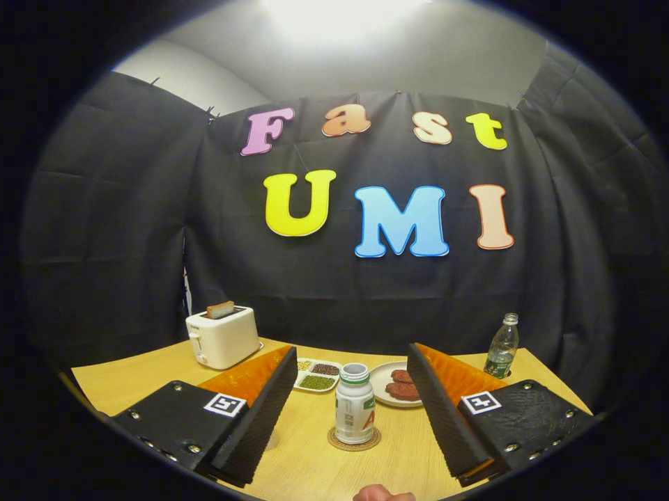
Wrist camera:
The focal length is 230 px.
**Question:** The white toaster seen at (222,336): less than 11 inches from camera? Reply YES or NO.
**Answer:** NO

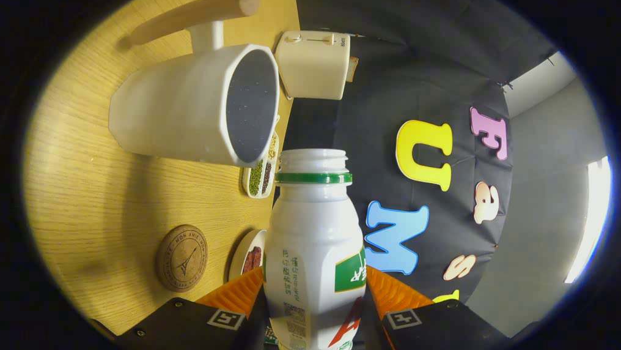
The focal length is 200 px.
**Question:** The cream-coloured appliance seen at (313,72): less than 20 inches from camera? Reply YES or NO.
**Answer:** YES

